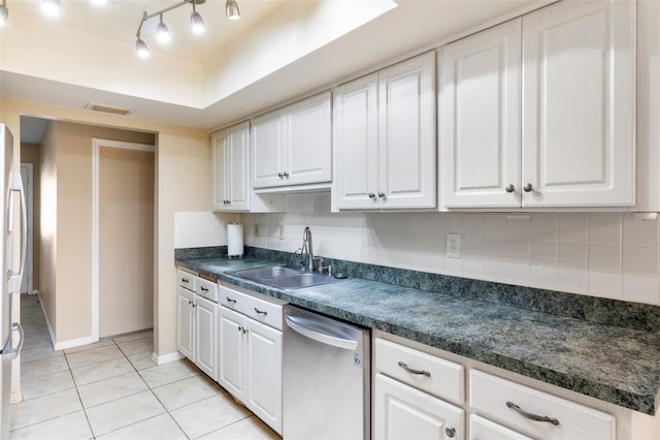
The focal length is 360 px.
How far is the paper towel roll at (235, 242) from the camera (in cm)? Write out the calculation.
Edges: (235, 223), (235, 257)
Actual size ≈ 31.5 cm
Size in pixels = 257 - 223 = 34 px
Depth = focal length · actual size / size in pixels = 360 · 31.5 / 34 = 333.5 cm
